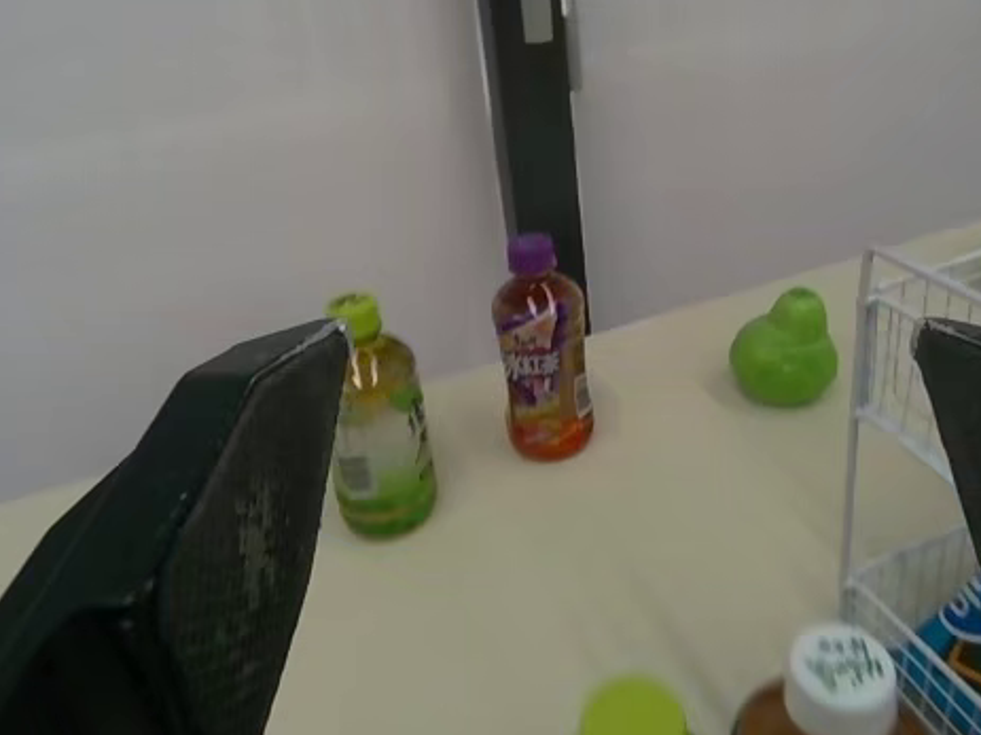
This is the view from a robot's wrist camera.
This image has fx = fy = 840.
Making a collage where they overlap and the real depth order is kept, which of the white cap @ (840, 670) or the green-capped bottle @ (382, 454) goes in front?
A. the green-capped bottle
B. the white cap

B.

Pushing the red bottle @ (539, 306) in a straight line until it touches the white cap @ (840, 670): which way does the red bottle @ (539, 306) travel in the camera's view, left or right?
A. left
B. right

B.

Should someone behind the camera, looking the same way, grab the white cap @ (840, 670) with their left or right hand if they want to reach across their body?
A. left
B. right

A.

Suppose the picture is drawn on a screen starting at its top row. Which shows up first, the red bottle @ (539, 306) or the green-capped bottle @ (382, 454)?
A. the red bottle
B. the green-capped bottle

A.

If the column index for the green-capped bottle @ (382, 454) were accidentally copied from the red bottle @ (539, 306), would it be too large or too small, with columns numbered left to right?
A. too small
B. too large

B.

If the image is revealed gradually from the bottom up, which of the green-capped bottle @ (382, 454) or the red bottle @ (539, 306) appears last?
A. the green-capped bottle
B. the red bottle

B.

